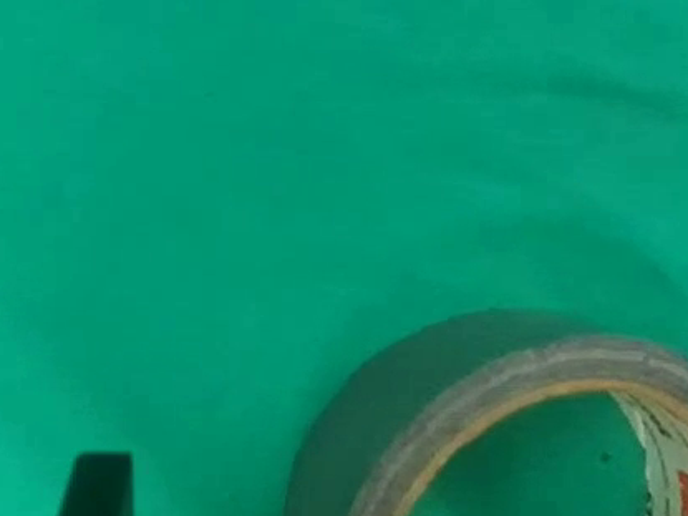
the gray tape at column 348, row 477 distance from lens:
0.24 m
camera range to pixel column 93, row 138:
0.26 m
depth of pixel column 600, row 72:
0.28 m
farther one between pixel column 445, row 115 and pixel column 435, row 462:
pixel column 445, row 115
